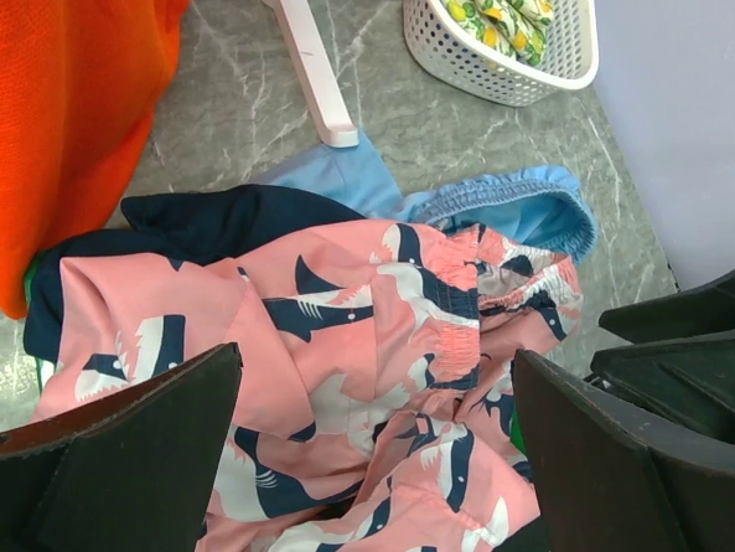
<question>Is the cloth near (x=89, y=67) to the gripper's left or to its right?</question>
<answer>left</answer>
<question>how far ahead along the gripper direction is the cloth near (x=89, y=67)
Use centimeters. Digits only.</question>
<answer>15.0</answer>
